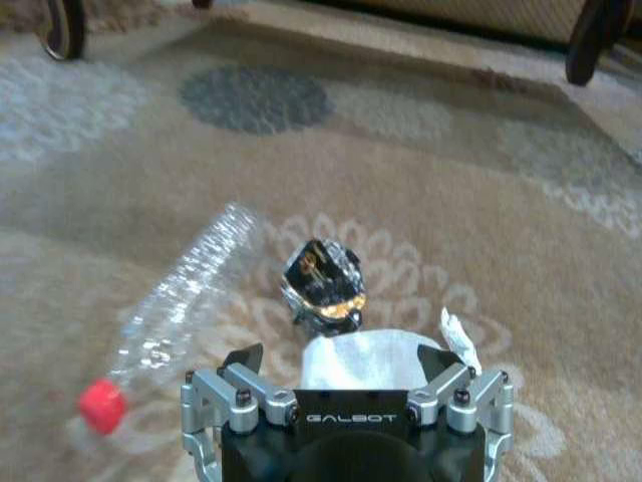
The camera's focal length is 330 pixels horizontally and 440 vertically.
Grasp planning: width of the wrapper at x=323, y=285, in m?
0.09 metres or so.
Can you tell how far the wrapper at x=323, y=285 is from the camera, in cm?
Estimated at 36 centimetres.
